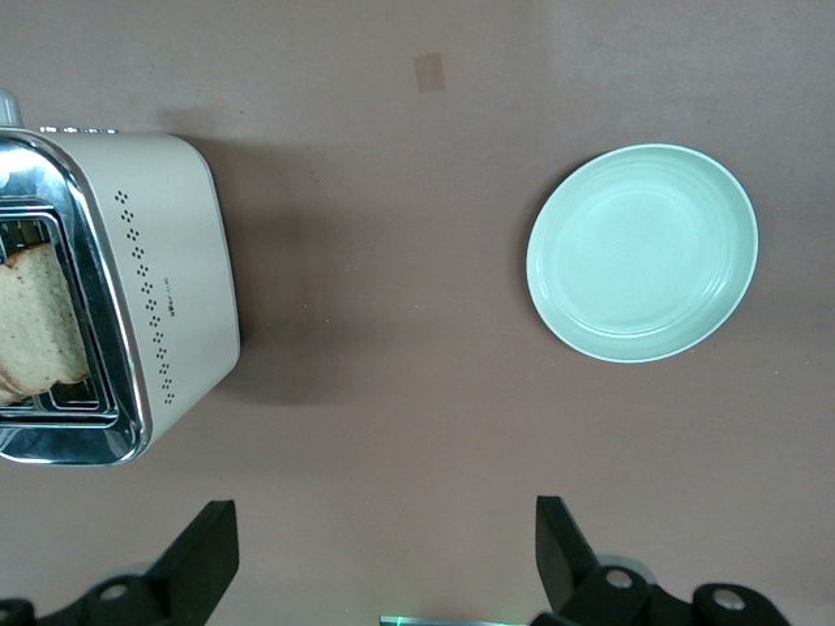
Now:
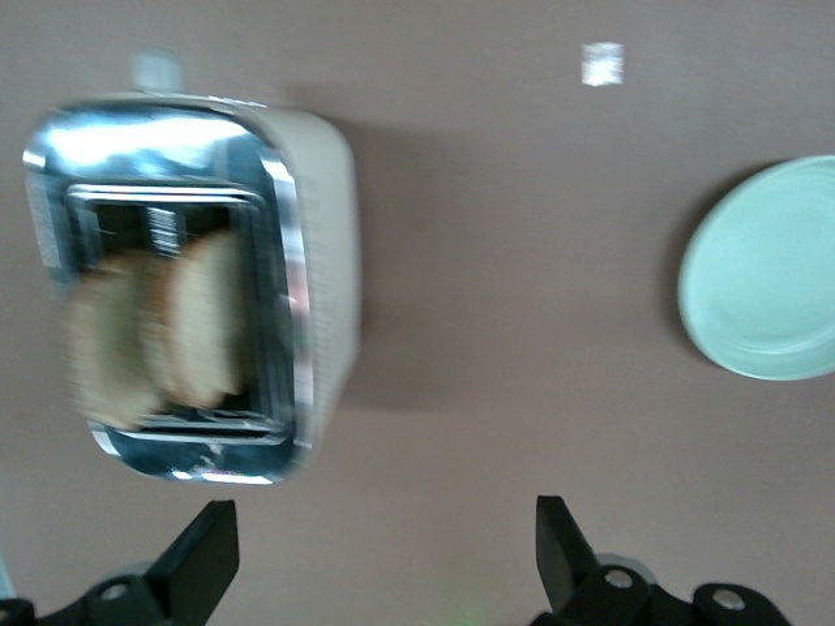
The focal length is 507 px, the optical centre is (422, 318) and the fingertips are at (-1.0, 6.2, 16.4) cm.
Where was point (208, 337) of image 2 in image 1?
[34, 333]
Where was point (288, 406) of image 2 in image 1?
[124, 394]
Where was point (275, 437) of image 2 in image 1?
[112, 422]
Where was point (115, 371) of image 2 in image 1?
out of view
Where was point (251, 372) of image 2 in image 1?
[86, 364]
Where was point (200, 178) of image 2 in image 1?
[12, 196]
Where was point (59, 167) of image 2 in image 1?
out of view
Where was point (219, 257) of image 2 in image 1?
[40, 264]
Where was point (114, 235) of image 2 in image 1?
out of view
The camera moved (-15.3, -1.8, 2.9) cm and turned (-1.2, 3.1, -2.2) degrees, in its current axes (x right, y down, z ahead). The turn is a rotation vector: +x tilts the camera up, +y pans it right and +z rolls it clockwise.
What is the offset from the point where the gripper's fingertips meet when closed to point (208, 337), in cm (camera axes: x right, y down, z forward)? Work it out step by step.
Same point in image 1: (34, 333)
Lens distortion: small
Without the rotation = (34, 333) rotated by (1.2, -3.1, 2.2) degrees = (-11, 307)
Disparity in x = -11 - 208 = -219 px
Pixels from centre = -11 - 422 = -433 px
Depth = (focal length × move right - pixels from centre × move ahead) / disparity = (507 × (-15.3) - (-433) × 2.9) / (-219) = (-7757.1 - (-1255.7)) / (-219) = -6501.4 / (-219) = 29.7 cm
Right of the camera = (x - centre x) × depth / focal length = (208 - 422) × 29.7 / 507 = -12.5 cm
Down from the camera = (y - centre y) × depth / focal length = (337 - 318) × 29.7 / 507 = 1.1 cm
From the fingertips = (right, down, depth) - fingertips = (-12.5, 1.1, 29.7) - (-1.0, 6.2, 16.4) = (-11.5, -5.1, 13.3) cm
Between the fingers? no
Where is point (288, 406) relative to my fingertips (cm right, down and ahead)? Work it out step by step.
Same point in image 1: (124, 394)
Lens distortion: small
Without the rotation = (124, 394) rotated by (1.2, -3.1, 2.2) degrees = (84, 373)
Disparity in x = 84 - 288 = -204 px
Pixels from centre = 84 - 422 = -338 px
Depth = (focal length × move right - pixels from centre × move ahead) / disparity = (507 × (-15.3) - (-338) × 2.9) / (-204) = (-7757.1 - (-980.2)) / (-204) = -6776.9 / (-204) = 33.2 cm
Right of the camera = (x - centre x) × depth / focal length = (288 - 422) × 33.2 / 507 = -8.8 cm
Down from the camera = (y - centre y) × depth / focal length = (406 - 318) × 33.2 / 507 = 5.8 cm
From the fingertips = (right, down, depth) - fingertips = (-8.8, 5.8, 33.2) - (-1.0, 6.2, 16.4) = (-7.8, -0.4, 16.8) cm
Between the fingers? no
